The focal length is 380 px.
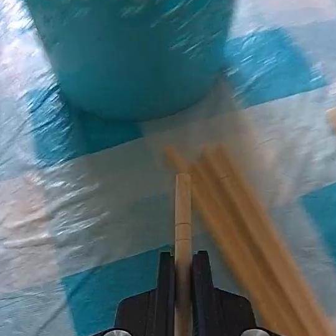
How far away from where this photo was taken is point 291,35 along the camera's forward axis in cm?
23.0

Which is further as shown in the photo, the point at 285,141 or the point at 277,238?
the point at 285,141

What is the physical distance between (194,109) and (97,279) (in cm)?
9.9

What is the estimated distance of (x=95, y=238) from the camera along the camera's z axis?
0.161 m

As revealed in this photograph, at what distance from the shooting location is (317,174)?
175 millimetres

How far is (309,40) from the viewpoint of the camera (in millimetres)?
227

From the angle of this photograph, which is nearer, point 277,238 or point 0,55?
point 277,238

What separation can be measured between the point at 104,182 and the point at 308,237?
9.6 centimetres

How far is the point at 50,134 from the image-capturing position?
19.2cm

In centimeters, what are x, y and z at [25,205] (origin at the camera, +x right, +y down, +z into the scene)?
(-6.7, 1.7, 17.0)

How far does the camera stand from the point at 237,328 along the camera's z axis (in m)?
0.085

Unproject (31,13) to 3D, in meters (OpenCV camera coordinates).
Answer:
(-0.059, -0.067, 0.150)

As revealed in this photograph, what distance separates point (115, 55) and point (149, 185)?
0.060 meters

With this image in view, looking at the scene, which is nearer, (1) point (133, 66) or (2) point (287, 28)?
(1) point (133, 66)

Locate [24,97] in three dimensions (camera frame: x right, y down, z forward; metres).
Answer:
(-0.082, -0.040, 0.206)

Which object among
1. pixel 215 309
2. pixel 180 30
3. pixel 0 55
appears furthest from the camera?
pixel 0 55

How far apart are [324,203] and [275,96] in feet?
0.222

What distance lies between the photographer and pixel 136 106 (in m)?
0.184

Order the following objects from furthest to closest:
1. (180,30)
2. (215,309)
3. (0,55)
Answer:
(0,55) > (180,30) > (215,309)

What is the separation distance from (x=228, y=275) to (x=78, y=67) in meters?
0.111

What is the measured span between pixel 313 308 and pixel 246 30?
17.3cm

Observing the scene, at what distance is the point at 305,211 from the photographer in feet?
0.540

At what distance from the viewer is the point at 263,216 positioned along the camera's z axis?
161 mm
